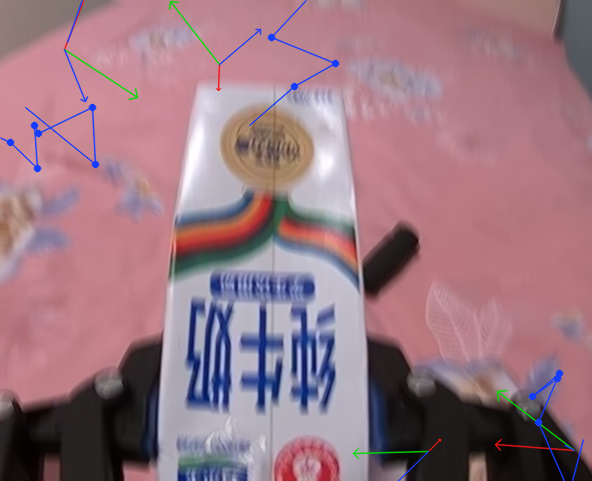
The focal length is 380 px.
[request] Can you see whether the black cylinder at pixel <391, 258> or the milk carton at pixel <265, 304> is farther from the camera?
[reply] The black cylinder is the farther one.
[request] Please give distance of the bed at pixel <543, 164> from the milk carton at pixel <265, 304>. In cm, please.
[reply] I'd say 69.7 cm.
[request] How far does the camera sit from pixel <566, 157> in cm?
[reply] Roughly 61.0 cm.
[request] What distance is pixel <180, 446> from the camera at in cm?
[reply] The depth is 7.0 cm.
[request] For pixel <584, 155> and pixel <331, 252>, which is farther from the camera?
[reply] That's pixel <584, 155>.
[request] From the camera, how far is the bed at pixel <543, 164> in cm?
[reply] The depth is 57.9 cm.
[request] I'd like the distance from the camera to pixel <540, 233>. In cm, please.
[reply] That's 45.6 cm.
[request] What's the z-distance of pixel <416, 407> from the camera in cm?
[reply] The depth is 7.6 cm.
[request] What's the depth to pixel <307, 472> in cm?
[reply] About 7.0 cm.
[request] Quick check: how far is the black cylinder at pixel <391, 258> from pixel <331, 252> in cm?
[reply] Straight line: 30.8 cm.
